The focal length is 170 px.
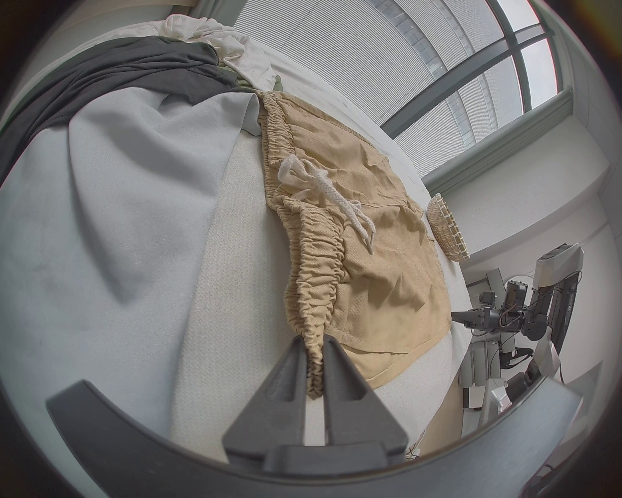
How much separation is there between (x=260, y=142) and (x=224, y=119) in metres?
0.048

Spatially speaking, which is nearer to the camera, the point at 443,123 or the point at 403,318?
the point at 403,318

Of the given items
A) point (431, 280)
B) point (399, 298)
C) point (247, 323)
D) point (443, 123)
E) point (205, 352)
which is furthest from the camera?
point (443, 123)

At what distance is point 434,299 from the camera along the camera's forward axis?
258 millimetres

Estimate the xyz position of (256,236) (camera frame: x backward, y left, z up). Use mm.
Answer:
(-120, 40, 9)

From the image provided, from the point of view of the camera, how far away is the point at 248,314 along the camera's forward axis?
95mm

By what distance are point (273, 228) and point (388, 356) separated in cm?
15.7

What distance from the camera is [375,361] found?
120 mm

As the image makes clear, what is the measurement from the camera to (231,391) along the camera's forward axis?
2.71 inches

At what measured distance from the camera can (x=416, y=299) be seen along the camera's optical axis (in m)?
0.195

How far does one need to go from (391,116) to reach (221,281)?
5.388ft

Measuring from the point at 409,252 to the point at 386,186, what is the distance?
14.1cm

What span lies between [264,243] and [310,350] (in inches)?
3.18

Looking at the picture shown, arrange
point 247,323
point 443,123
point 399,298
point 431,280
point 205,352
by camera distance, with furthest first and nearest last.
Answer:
point 443,123, point 431,280, point 399,298, point 247,323, point 205,352

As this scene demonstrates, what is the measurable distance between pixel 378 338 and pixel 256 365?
0.105m

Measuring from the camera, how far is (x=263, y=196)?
13.8 centimetres

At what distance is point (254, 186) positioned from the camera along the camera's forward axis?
136mm

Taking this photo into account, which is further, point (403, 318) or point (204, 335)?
point (403, 318)

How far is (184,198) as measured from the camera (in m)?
0.085

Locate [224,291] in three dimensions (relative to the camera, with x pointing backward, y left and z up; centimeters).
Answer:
(-9.2, 5.1, -2.5)

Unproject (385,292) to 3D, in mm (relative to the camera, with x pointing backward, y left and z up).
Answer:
(-128, -61, -35)

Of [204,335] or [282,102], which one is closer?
[204,335]

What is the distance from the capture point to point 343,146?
0.216 m
